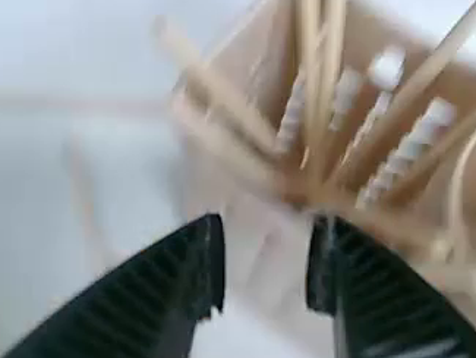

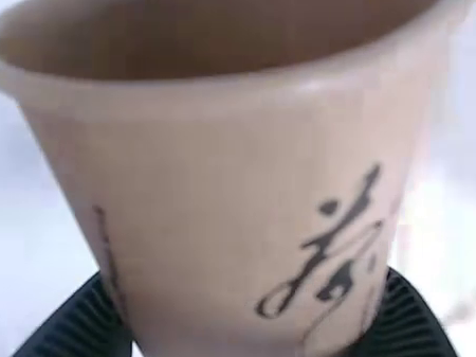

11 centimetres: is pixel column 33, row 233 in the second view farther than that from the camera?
Yes
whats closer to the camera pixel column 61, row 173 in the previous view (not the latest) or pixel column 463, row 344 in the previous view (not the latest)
Pixel column 463, row 344 in the previous view (not the latest)
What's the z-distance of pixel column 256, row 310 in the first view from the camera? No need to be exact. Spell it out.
Thirty-one centimetres
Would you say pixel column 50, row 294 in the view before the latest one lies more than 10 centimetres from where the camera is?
Yes
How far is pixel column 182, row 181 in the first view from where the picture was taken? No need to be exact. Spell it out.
Thirty-four centimetres
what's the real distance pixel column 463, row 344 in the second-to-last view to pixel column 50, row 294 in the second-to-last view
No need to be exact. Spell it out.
Twenty-five centimetres
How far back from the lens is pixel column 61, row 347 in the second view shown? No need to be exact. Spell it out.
Nine centimetres
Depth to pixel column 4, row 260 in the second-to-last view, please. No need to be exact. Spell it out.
Thirty-two centimetres
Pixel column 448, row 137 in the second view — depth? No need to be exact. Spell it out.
Twenty-five centimetres
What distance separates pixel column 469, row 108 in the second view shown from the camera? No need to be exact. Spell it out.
Twenty-five centimetres
